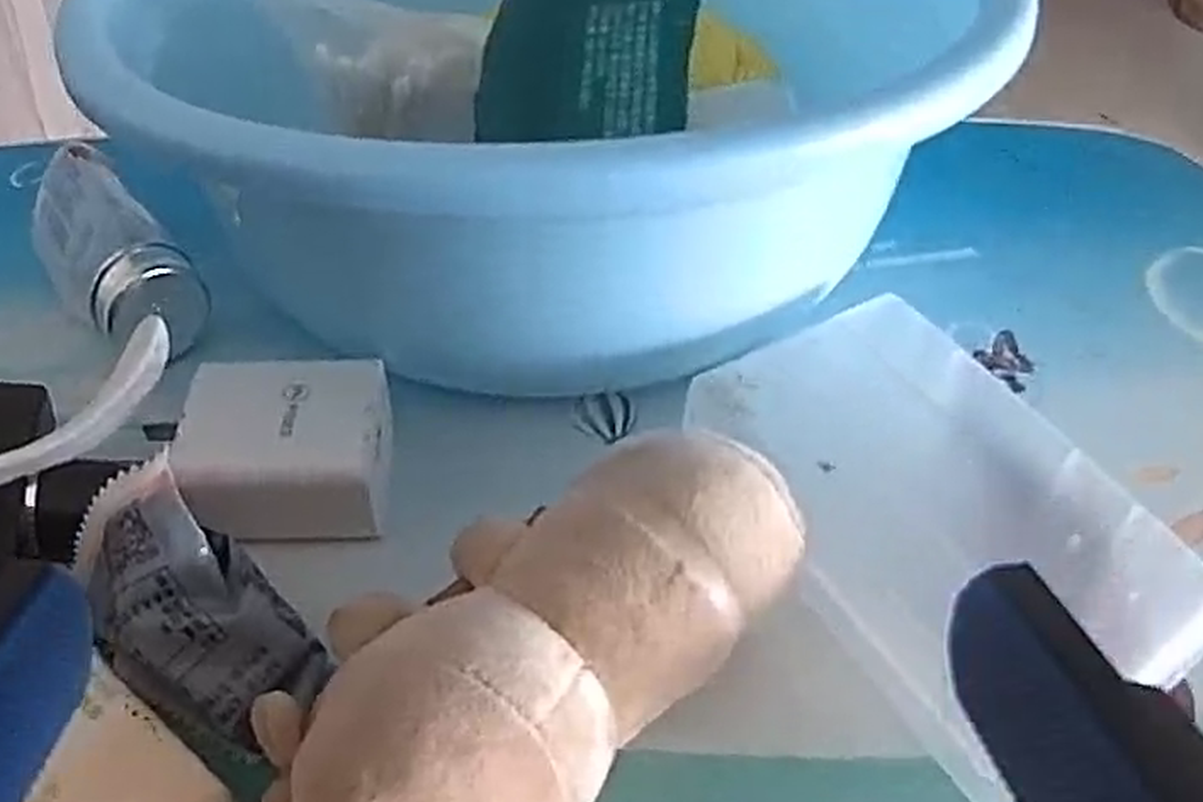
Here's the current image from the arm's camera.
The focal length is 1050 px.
bigger irl: the white charger block at (x=282, y=449) or the light blue basin at (x=519, y=272)?
The light blue basin.
in this photo, which way does the light blue basin at (x=519, y=272) have to slide to end up at the white charger block at (x=282, y=449): right or left?
Left.
which way does the white charger block at (x=282, y=449) need to move to get to the tan plush toy? left or right?
Right.
Along the camera's depth axis, is the white charger block at (x=282, y=449) closer or farther than the tan plush toy?
Farther.
Tell me whether the light blue basin at (x=519, y=272) has to head closer to the camera or farther from the camera to reach the tan plush toy.
Closer.
which way does the white charger block at (x=282, y=449) move in the image to get to the light blue basin at (x=519, y=272), up or down?
Up.
Starting at the white charger block at (x=282, y=449) in the picture, would you move down or up to reach the tan plush toy?
Down.
